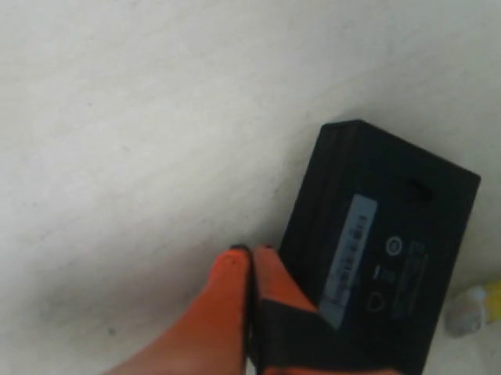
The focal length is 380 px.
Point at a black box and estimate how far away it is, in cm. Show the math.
Position in the image: (374, 232)
Edges: (291, 216), (451, 271)
Size in the image = √((451 - 291)² + (271 - 216)²) = 169 px
True size ≈ 5.2 cm
Distance = focal length · true size / size in the image = 380 · 5.2 / 169 = 11.7 cm
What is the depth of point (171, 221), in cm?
12.0
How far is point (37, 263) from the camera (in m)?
0.109
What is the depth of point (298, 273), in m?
0.114
